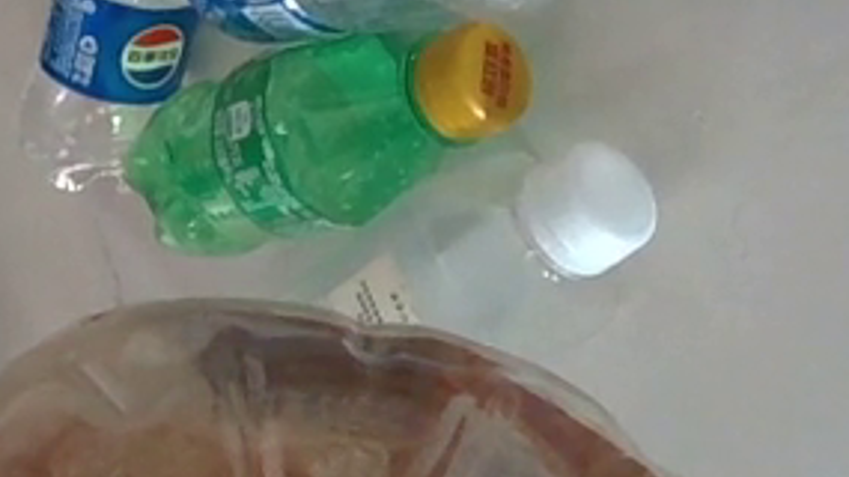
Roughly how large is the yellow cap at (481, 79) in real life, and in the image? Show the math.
Physical size ≈ 3.1 cm
Opposite edges: (414, 91), (528, 72)
Size in pixels = √((528 − 414)² + (91 − 72)²) = 116 px
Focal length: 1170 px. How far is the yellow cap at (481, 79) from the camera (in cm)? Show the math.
Distance = focal length × physical size ÷ size in pixels = 1170 × 3.1 ÷ 116 = 31.3 cm
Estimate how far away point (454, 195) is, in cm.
34.7
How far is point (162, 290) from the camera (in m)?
0.526
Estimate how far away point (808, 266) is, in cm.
28.1
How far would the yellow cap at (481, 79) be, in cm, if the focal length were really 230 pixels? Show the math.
Distance = focal length × physical size ÷ size in pixels = 230 × 3.1 ÷ 116 = 6.1 cm
